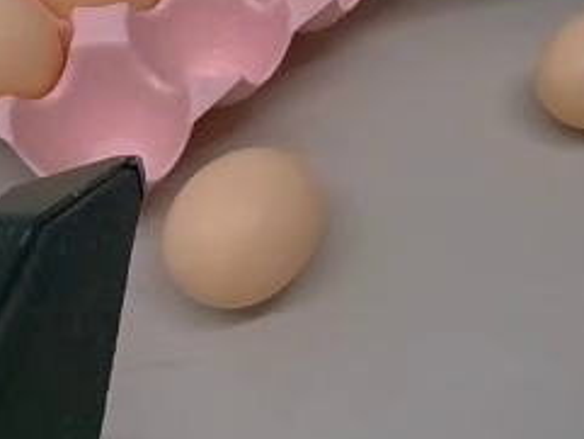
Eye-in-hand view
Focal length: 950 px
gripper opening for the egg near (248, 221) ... 0.045 m
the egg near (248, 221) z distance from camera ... 0.236 m
